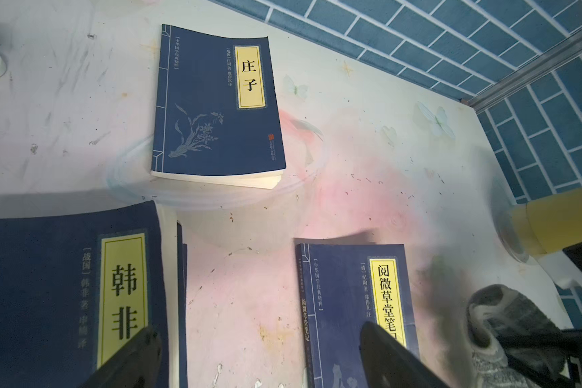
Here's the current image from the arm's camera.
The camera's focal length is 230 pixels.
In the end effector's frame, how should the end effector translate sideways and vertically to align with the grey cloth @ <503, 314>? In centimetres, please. right 28.9 cm, then down 14.5 cm
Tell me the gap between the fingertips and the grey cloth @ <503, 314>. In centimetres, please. 34.4 cm
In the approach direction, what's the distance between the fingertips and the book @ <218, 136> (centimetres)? 17.8 cm
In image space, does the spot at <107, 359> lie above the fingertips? no
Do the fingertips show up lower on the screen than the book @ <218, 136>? yes
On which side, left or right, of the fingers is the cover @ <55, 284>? left
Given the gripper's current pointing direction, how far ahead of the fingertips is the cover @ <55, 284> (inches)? 1.1 in
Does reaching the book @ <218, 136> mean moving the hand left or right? left
